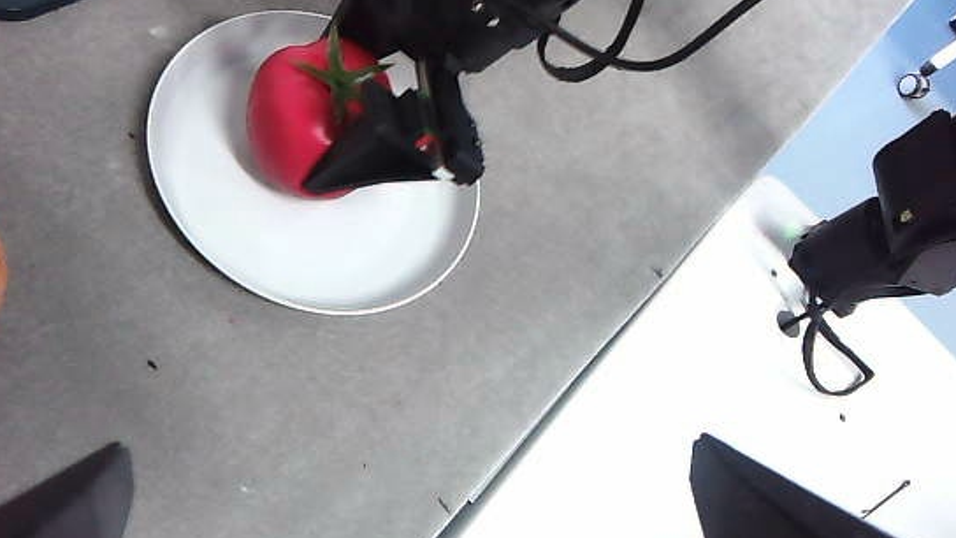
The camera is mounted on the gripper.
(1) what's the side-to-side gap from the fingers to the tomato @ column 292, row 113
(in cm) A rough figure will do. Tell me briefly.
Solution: 6 centimeters to the left, roughly.
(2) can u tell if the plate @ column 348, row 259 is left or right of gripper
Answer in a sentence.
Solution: It's left for the plate @ column 348, row 259.
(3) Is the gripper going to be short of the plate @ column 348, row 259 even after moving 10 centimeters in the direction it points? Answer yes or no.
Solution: yes
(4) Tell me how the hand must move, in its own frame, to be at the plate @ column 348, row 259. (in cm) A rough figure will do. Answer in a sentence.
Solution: Go 4 centimeters to the left, 8 centimeters down and 30 centimeters forward.
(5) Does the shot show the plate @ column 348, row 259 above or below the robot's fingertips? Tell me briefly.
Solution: The plate @ column 348, row 259 appears above the robot's fingertips in the shot.
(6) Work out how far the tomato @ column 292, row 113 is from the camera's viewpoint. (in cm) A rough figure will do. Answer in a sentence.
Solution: It's roughly 39 centimeters from the lens.
